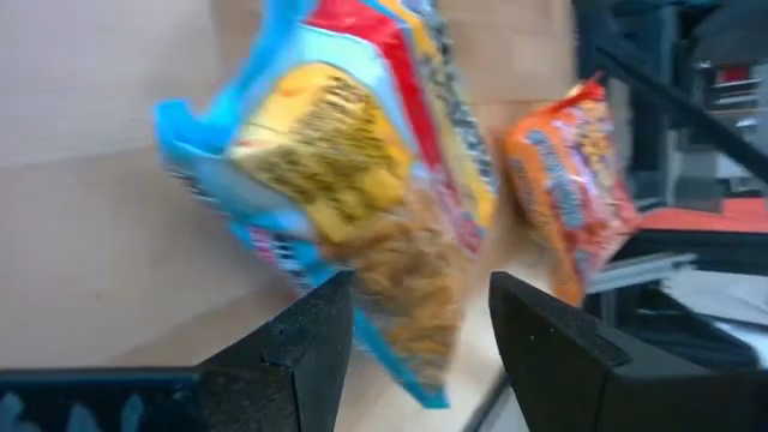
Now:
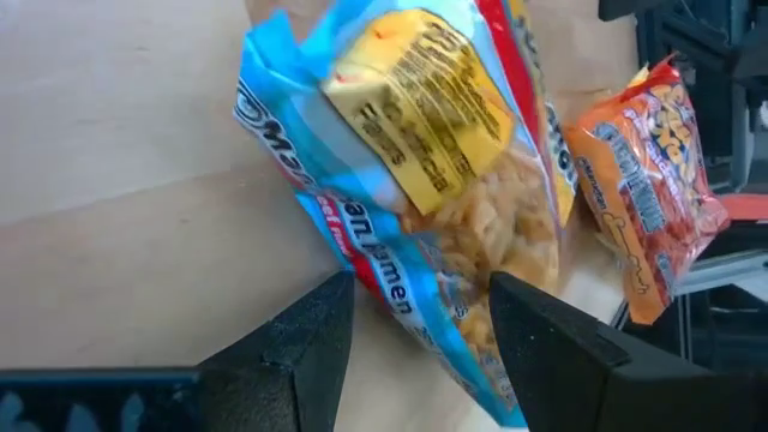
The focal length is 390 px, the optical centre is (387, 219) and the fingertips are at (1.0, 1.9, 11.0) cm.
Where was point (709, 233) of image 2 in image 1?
[623, 233]
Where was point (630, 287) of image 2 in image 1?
[555, 279]
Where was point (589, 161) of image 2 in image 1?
[522, 163]
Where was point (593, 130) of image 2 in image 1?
[526, 135]
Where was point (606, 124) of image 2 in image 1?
[538, 131]
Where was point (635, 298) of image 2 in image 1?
[559, 288]
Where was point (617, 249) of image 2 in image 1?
[545, 243]
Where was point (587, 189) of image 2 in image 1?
[519, 187]
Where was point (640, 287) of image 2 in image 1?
[562, 279]
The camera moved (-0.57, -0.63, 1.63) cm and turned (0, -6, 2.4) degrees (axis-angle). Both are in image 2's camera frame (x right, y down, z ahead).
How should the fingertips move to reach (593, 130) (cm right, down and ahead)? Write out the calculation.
In image 1: (526, 135)
Lens distortion: small
Corrected for the turn = (526, 135) rotated by (0, 6, -2.4) degrees = (570, 124)
Shift in x = 570 − 593 = -23 px
Pixels from centre = 570 − 387 = 183 px
Depth = (focal length × move right − pixels from centre × move ahead) / shift = (390 × (-0.57) − 183 × 1.63) / (-23) = (-222.3 − 298.29) / (-23) = -520.59 / (-23) = 22.6 cm
Right of the camera ≈ 12.1 cm
Down from the camera ≈ -5.2 cm
Offset = (right, down, depth) − fingertips = (12.1, -5.2, 22.6) − (1.0, 1.9, 11.0) = (11.1, -7.1, 11.6) cm
Would the fingertips close on that exact spot? no
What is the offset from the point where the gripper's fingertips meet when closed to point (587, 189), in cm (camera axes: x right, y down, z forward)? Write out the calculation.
In image 1: (519, 187)
Lens distortion: small
Corrected for the turn = (519, 187) rotated by (0, 6, -2.4) degrees = (565, 179)
Shift in x = 565 − 587 = -22 px
Pixels from centre = 565 − 387 = 178 px
Depth = (focal length × move right − pixels from centre × move ahead) / shift = (390 × (-0.57) − 178 × 1.63) / (-22) = (-222.3 − 290.14) / (-22) = -512.44 / (-22) = 23.3 cm
Right of the camera = (x − centre x) × depth / focal length = (587 − 387) × 23.3 / 390 = 11.9 cm
Down from the camera = (y − centre y) × depth / focal length = (189 − 219) × 23.3 / 390 = -1.8 cm
Offset = (right, down, depth) − fingertips = (11.9, -1.8, 23.3) − (1.0, 1.9, 11.0) = (10.9, -3.7, 12.3) cm
Would the fingertips close on that exact spot? no
